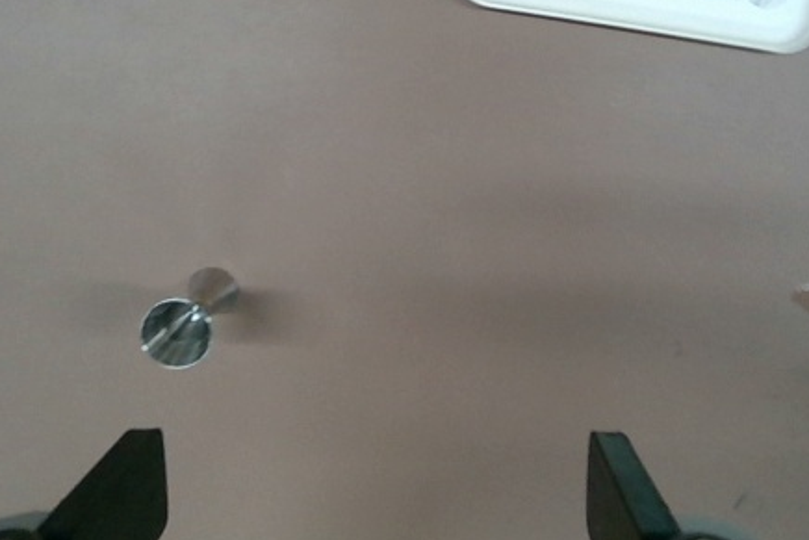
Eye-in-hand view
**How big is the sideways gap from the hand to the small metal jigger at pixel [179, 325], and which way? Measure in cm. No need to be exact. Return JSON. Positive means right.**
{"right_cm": -15}

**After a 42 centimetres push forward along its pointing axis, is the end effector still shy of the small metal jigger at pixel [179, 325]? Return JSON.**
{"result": false}

